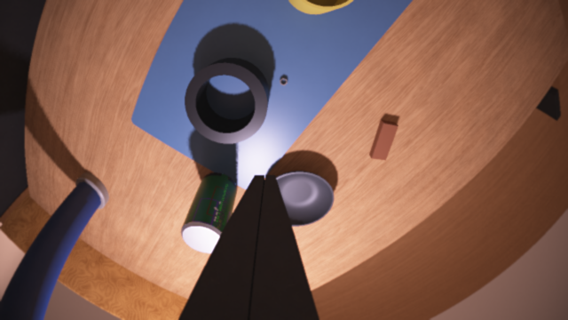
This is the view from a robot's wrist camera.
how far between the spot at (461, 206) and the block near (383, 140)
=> Roughly 160.2 cm.
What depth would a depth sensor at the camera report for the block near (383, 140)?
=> Roughly 34.3 cm.
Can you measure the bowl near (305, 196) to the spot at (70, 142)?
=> Roughly 50.1 cm.
